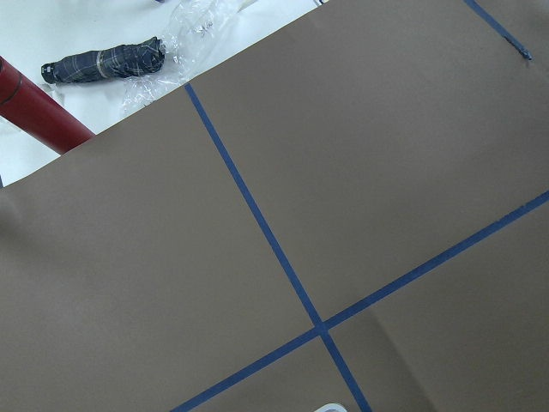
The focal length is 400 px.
**Question:** Quick sanity check: the spot at column 69, row 276 more than 100 cm out from the camera?
**Answer:** nope

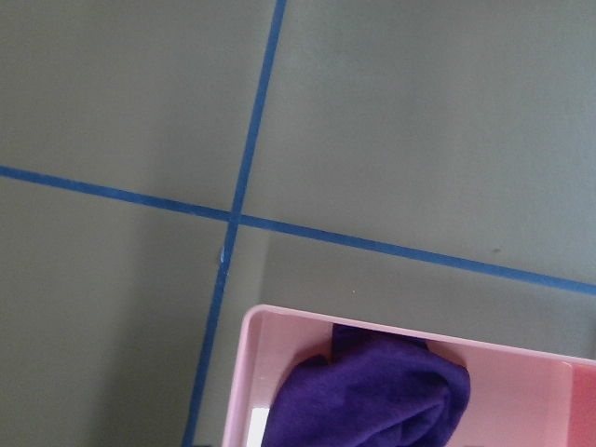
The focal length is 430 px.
**Question:** Quick sanity check: the spot at column 191, row 303 more than 20 cm out from the camera?
**Answer:** yep

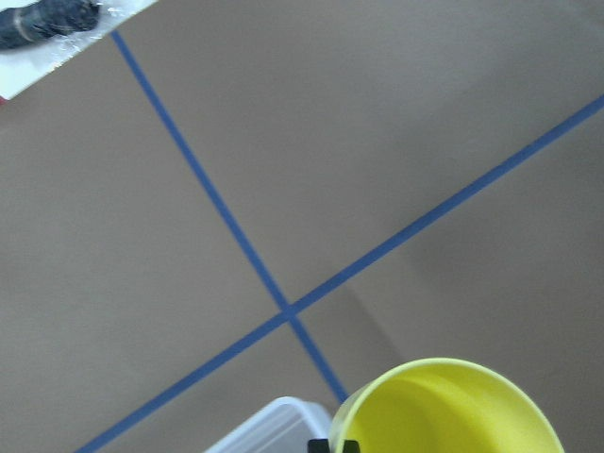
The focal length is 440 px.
**Question:** Quick sanity check: the spot at column 166, row 149 more than 21 cm out from the camera?
**Answer:** yep

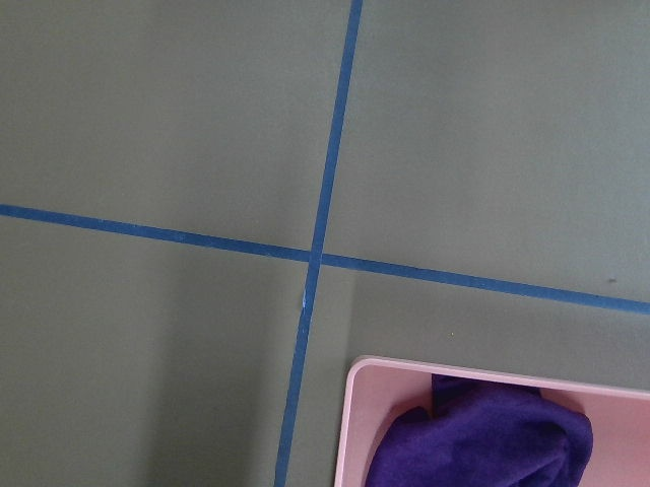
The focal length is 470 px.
**Question:** Quick sanity check: the spot at column 633, row 86 more than 27 cm out from the camera?
**Answer:** yep

